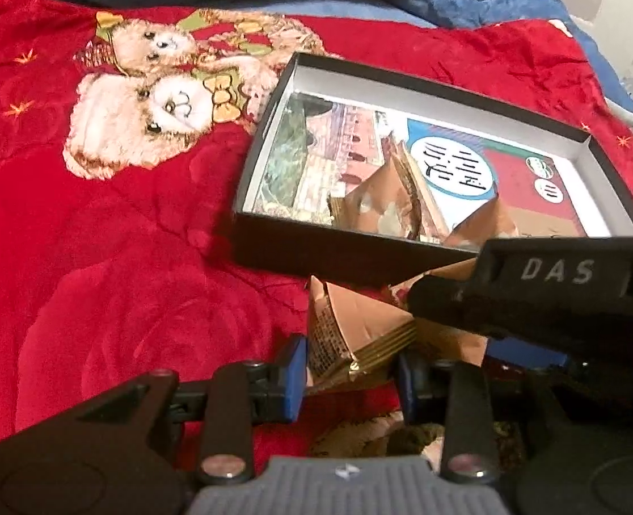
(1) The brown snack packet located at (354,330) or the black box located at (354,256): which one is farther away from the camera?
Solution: The black box
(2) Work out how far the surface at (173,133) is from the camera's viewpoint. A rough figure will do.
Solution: 30 cm
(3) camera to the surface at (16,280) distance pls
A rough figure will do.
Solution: 18 cm
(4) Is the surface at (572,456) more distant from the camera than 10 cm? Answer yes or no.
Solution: No
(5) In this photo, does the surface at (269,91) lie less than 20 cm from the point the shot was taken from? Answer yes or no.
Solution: No
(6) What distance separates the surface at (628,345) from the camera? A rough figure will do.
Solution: 7 cm
